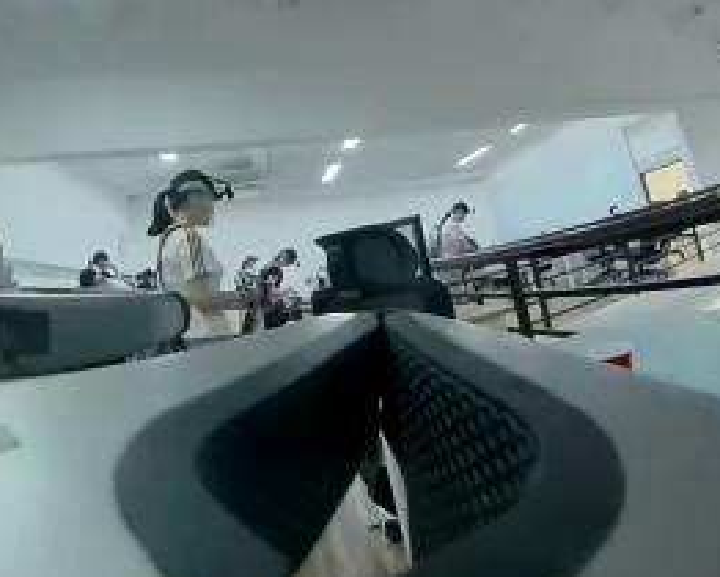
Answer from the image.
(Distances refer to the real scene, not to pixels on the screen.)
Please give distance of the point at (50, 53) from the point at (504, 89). 4.40m
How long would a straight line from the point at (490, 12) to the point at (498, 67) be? 0.65m
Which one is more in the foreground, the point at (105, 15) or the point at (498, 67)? the point at (105, 15)
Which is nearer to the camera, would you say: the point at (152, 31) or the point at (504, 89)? the point at (152, 31)
